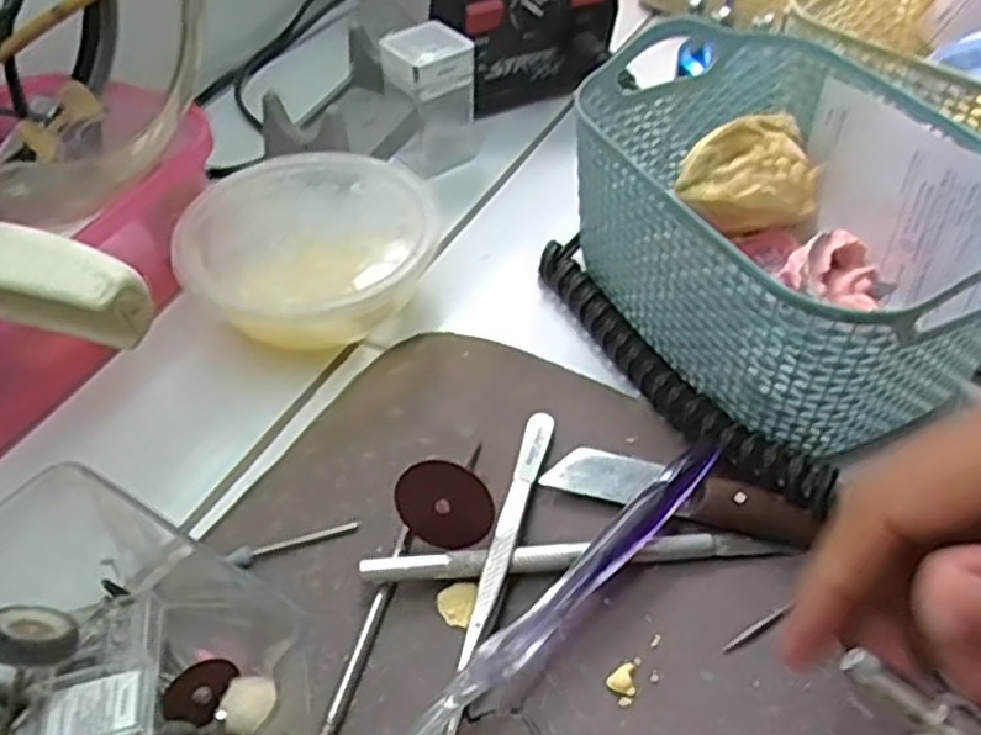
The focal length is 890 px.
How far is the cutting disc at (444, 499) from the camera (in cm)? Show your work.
Edges: (394, 505), (494, 505)
Real span ≈ 3.3 cm
Span in pixels = 494 − 394 = 100 px
Distance from the camera = focal length × real span / span in pixels = 890 × 3.3 / 100 = 29.4 cm
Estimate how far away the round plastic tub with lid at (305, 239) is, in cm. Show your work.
Edges: (170, 250), (435, 250)
Real span ≈ 11.1 cm
Span in pixels = 435 − 170 = 265 px
Distance from the camera = focal length × real span / span in pixels = 890 × 11.1 / 265 = 37.3 cm
